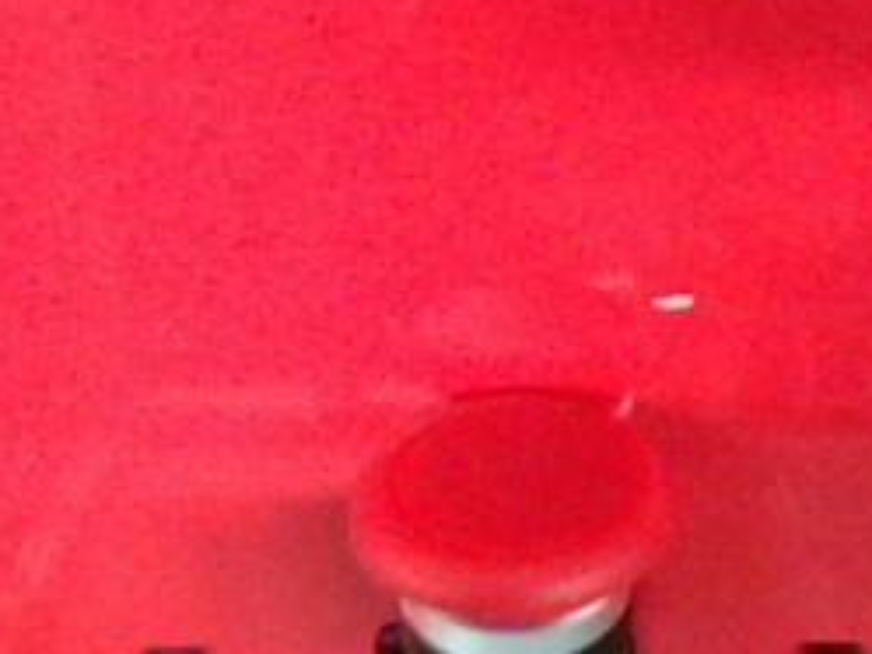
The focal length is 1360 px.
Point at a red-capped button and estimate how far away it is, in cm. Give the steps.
Position in the image: (516, 512)
Edges: (367, 567), (648, 449)
Size in pixels = sqrt((648 - 367)^2 + (567 - 449)^2) = 305 px
True size ≈ 3.7 cm
Distance = focal length * true size / size in pixels = 1360 * 3.7 / 305 = 16.5 cm
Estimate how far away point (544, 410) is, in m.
0.177
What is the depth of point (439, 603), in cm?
15.2
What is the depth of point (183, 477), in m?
0.185
